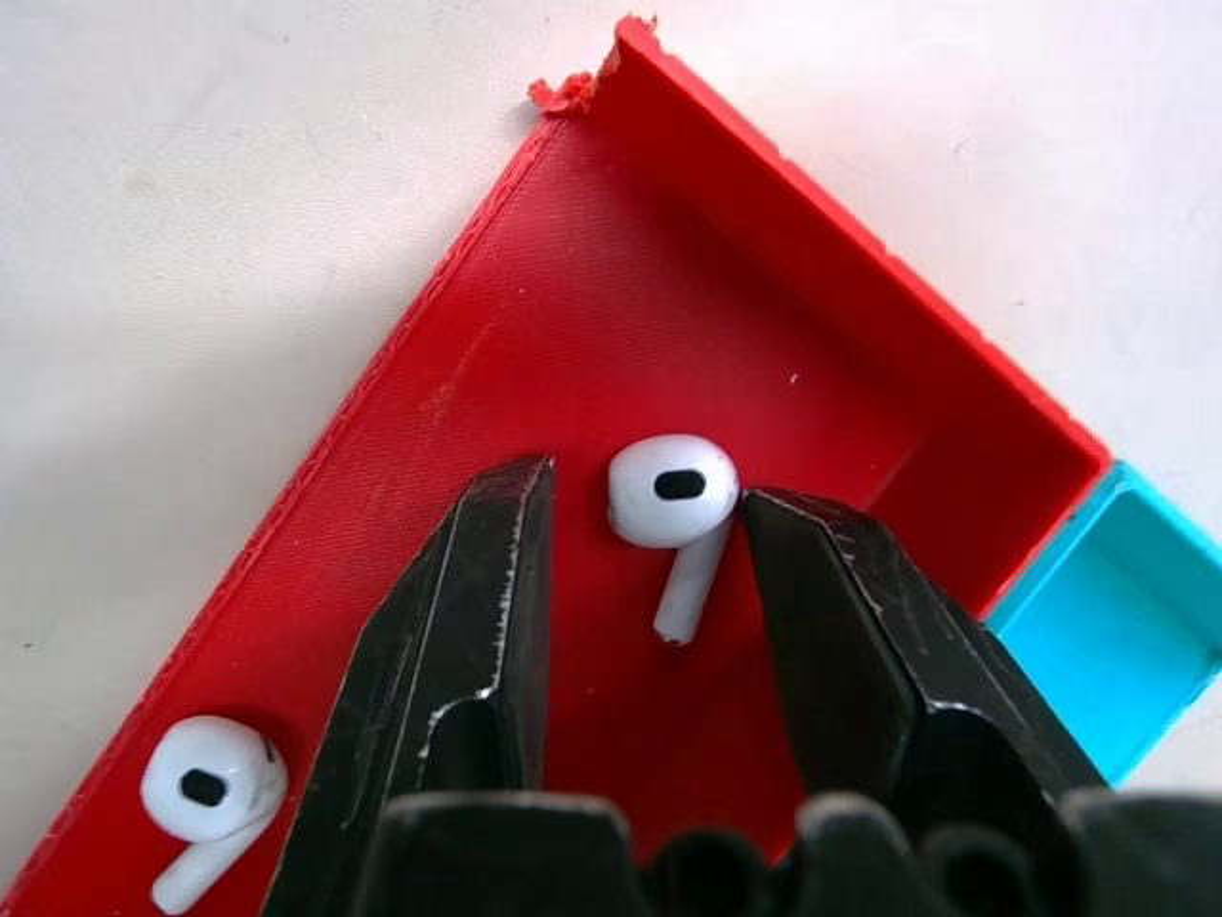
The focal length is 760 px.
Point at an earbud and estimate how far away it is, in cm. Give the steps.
Position in the image: (214, 784)
Endpoints: (149, 760), (241, 852)
Size in the image = √((241 - 149)² + (852 - 760)²) = 130 px
Actual size ≈ 1.8 cm
Depth = focal length · actual size / size in the image = 760 · 1.8 / 130 = 10.5 cm
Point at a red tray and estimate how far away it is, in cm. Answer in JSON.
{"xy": [652, 277], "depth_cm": 9.9}
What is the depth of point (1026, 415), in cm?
8.1
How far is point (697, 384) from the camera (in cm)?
10.3
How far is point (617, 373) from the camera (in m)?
0.10
